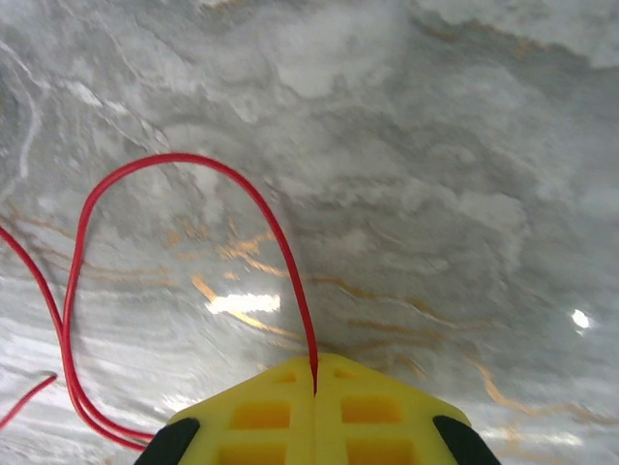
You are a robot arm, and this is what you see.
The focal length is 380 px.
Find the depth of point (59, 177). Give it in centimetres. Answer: Looks like 9.1 centimetres.
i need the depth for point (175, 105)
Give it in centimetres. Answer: Roughly 7.9 centimetres from the viewpoint.
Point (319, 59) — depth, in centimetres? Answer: Depth: 7.0 centimetres.
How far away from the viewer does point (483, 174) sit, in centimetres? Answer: I'd estimate 7.1 centimetres.
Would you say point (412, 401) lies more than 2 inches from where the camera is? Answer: Yes.
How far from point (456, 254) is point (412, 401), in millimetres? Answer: Looks like 30 millimetres.
